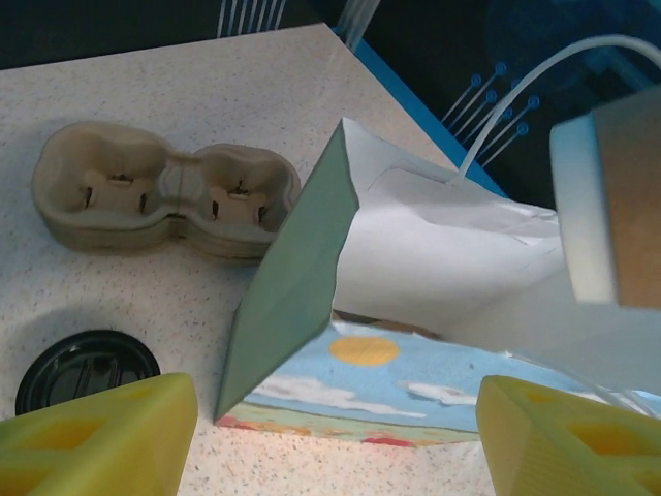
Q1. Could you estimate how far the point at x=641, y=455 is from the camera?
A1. 2.4 in.

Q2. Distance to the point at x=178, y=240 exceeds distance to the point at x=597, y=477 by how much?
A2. 12.3 in.

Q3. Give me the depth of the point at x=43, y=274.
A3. 14.1 in.

